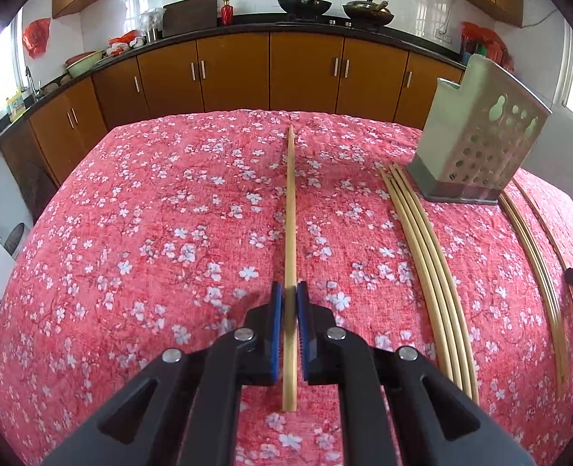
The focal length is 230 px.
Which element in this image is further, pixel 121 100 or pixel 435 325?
pixel 121 100

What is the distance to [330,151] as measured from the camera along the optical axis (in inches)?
9.02

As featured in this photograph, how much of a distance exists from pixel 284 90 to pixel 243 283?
49.98 inches

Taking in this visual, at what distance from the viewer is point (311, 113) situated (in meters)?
0.289

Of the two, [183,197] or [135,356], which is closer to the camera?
[135,356]

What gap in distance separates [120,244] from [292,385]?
0.513 feet

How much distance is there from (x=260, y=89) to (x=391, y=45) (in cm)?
77.9

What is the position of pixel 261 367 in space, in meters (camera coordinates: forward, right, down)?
(0.066, -0.008, 0.044)

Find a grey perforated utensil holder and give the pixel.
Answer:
[479,136]

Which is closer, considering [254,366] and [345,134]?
[254,366]

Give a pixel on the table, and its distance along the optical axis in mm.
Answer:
[137,213], 167 mm

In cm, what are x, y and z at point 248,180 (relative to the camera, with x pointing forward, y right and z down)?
(19.5, -3.3, -4.5)

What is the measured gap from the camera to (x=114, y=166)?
21.5 cm

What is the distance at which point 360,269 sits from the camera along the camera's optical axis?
5.64 inches

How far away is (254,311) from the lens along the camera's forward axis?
96 millimetres

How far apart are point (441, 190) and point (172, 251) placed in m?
0.234

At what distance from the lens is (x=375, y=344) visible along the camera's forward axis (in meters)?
0.113

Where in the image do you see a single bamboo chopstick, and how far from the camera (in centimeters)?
(290,220), 15.9 centimeters

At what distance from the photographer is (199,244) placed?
151 mm

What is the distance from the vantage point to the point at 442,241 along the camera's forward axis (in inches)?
6.29
